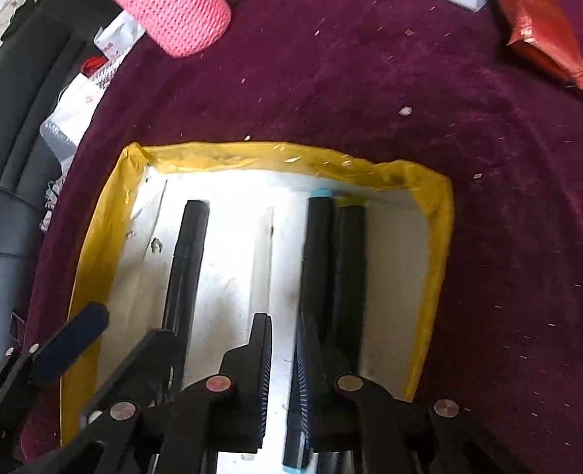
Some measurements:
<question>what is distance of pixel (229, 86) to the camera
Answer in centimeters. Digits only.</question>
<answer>22.9</answer>
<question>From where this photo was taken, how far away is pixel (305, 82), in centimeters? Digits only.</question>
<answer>20.6</answer>
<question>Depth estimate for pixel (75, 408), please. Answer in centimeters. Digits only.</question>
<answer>16.7</answer>
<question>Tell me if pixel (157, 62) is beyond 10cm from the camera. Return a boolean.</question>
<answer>True</answer>
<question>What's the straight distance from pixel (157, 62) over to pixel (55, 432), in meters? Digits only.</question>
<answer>0.407</answer>
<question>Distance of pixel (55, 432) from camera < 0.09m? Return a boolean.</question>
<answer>False</answer>
